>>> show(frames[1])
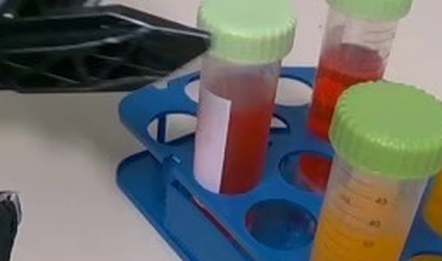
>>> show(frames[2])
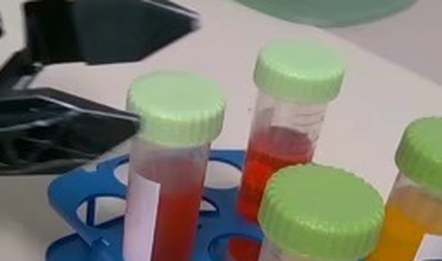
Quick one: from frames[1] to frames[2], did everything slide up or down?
down
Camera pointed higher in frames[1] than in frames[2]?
no
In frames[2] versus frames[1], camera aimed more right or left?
right
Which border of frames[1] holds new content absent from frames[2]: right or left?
left
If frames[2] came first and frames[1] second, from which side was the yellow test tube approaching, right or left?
left
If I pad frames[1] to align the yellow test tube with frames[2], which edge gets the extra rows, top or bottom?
top
